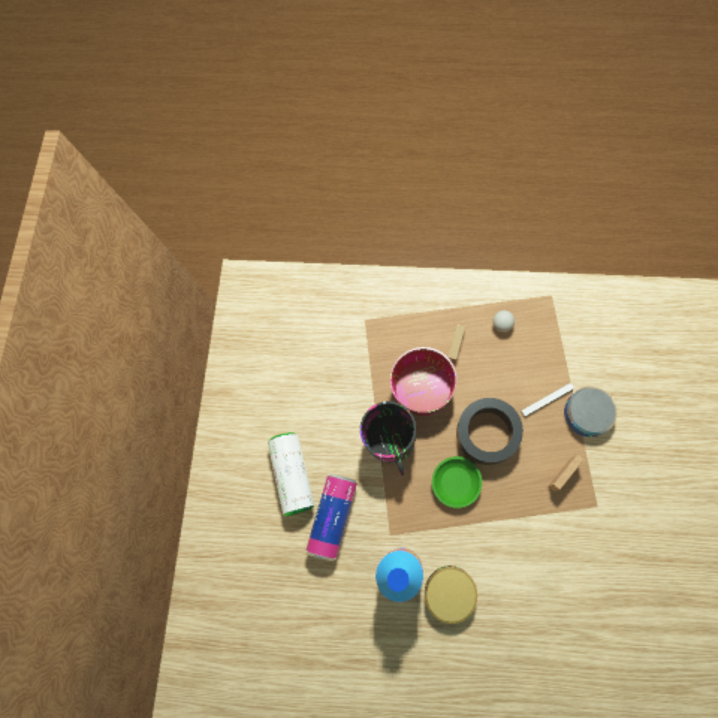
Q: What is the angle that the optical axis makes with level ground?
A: 73°
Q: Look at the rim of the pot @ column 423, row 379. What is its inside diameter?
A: 4 in
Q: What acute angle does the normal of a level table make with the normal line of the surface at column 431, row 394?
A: 0°
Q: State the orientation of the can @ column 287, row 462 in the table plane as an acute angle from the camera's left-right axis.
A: 75°
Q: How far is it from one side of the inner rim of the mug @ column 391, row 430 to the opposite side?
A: 3 in
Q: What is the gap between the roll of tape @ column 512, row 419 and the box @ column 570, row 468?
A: 3 in
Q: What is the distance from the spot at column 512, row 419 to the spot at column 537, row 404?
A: 3 in
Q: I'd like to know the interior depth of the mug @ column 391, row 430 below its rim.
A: 4 in
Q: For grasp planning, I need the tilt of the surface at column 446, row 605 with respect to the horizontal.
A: 0°
